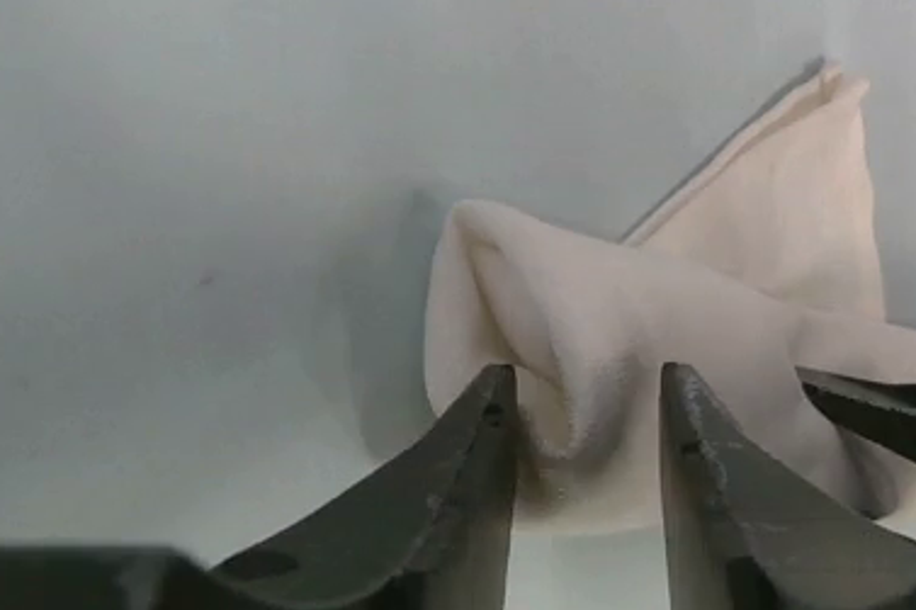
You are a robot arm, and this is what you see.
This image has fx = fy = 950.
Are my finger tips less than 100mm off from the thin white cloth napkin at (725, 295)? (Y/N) Y
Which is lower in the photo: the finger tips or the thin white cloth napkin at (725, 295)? the finger tips
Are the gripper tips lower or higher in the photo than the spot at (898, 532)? higher
